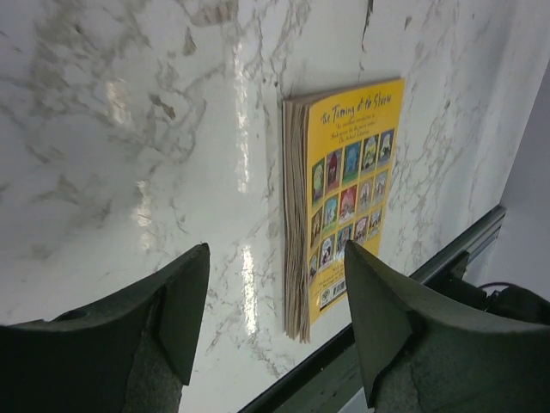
Along the viewing direction, how far away is the surface at 306,150, in millimeters? Leave out the unit.
200
Does the surface at 484,253 appear deeper in the image than the surface at 385,107? Answer yes or no.
yes
Who is nearer to the camera, the surface at 186,275 or the surface at 192,84?
surface at 186,275
